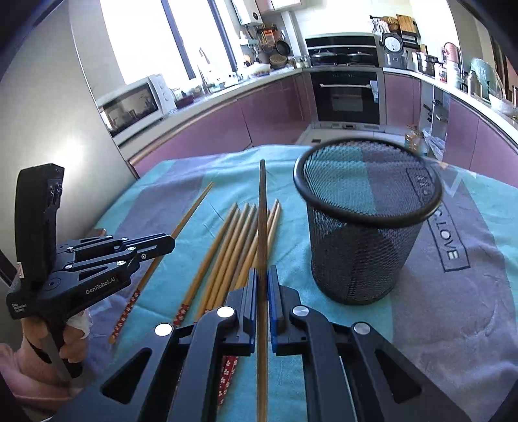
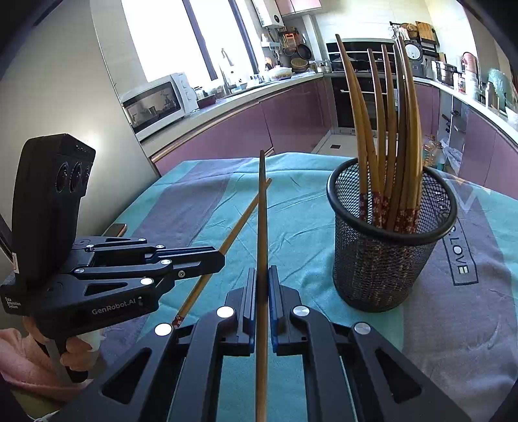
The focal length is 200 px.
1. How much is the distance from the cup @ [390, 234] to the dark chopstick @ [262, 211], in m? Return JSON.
{"answer_m": 0.094}
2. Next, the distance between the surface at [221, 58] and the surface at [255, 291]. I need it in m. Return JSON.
{"answer_m": 1.597}
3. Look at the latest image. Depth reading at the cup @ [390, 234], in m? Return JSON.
{"answer_m": 0.076}
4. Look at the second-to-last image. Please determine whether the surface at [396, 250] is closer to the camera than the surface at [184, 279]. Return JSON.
{"answer": true}
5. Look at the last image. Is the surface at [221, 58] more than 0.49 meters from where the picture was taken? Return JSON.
{"answer": true}
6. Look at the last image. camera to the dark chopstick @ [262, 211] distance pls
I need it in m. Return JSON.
{"answer_m": 0.149}
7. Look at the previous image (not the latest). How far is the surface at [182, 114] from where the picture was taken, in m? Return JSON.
{"answer_m": 0.667}
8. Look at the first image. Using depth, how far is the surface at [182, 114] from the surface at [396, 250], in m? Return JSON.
{"answer_m": 0.834}
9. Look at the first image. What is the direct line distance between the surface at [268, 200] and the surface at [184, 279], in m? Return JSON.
{"answer_m": 0.132}
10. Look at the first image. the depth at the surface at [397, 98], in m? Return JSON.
{"answer_m": 1.361}
